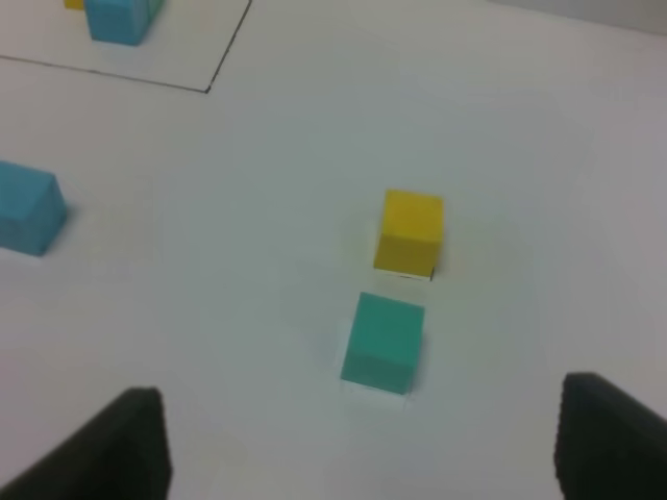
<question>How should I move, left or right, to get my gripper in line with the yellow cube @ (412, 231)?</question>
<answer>right</answer>
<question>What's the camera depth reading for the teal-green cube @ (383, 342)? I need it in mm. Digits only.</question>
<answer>357</answer>
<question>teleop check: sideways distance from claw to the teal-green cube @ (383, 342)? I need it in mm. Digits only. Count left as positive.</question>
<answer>-26</answer>
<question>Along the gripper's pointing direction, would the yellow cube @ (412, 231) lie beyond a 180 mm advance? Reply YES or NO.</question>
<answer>YES</answer>
